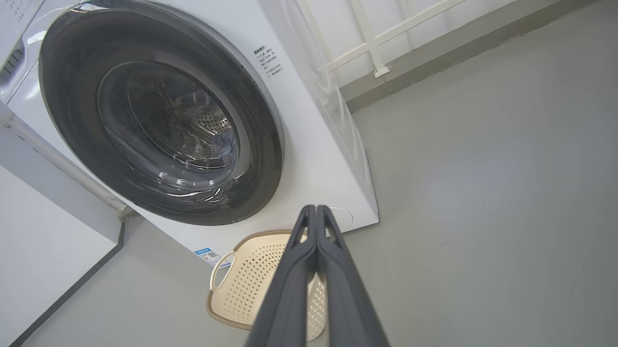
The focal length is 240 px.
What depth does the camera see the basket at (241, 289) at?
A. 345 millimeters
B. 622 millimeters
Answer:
B
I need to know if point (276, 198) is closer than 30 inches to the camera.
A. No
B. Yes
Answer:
B
